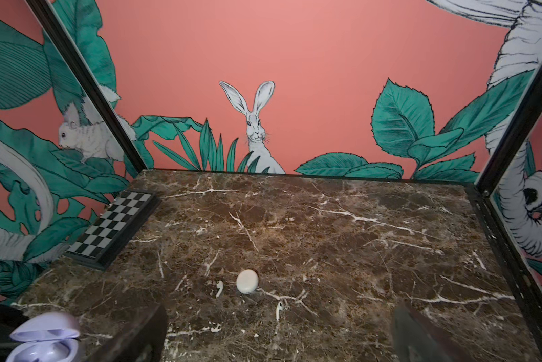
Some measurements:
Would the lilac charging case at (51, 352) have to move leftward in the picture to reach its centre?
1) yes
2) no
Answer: 2
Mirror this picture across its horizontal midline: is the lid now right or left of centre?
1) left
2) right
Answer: 1
